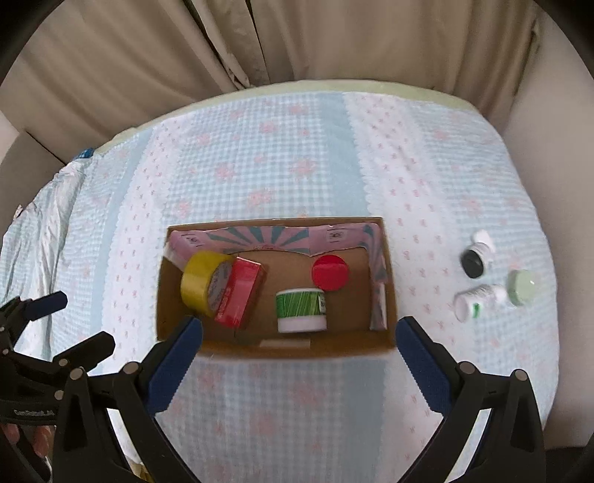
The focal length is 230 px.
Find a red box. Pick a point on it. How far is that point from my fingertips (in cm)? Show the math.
Where the fingertips would meet: pixel (298, 313), depth ≈ 12.9 cm
Red box: pixel (240, 291), depth ≈ 31.3 cm
Ahead = object depth − fingertip depth = 31.3 − 12.9 = 18.4 cm
Right of the fingertips ≈ -8.2 cm
Down from the fingertips ≈ 2.2 cm
Straight-line distance = √(ahead² + right² + down²) = √(18.4² + (-8.2)² + 2.2²) = 20.3 cm
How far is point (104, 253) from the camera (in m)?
0.410
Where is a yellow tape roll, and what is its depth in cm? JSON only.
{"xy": [199, 281], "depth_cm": 28.6}
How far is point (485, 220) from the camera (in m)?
0.333
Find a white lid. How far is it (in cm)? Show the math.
Pixel: (301, 311)
Opposite edges: (275, 312), (325, 308)
Size in the image = √((325 − 275)² + (312 − 308)²) = 50 px
Physical size ≈ 6.4 cm
Distance from the camera = focal length × physical size / size in the image = 230 × 6.4 / 50 = 29.4 cm
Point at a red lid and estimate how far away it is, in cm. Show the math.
Pixel: (329, 272)
Opposite edges: (310, 273), (349, 273)
Size in the image = 349 − 310 = 39 px
Physical size ≈ 5.3 cm
Distance from the camera = focal length × physical size / size in the image = 230 × 5.3 / 39 = 31.3 cm
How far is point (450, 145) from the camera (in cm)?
39.5
